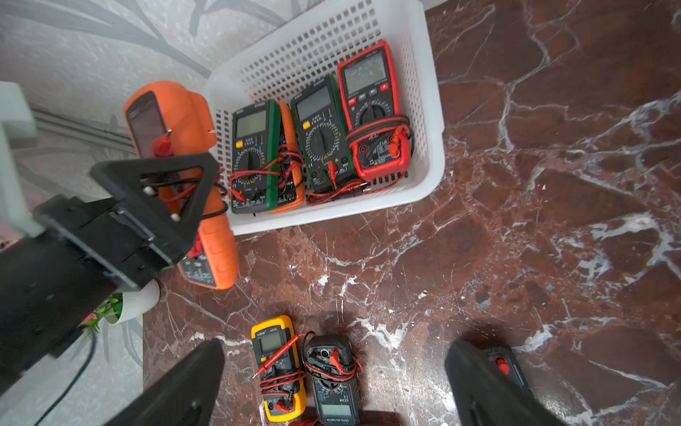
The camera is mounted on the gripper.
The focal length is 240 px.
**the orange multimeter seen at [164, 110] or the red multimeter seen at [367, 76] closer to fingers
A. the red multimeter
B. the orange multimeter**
B

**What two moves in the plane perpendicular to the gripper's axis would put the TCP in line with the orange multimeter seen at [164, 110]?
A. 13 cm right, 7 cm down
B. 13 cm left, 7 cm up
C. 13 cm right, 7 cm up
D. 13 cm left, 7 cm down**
B

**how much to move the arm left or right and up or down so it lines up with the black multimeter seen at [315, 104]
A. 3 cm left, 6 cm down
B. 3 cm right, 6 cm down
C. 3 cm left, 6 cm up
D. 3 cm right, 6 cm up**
C

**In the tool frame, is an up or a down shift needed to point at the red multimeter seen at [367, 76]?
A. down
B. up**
B

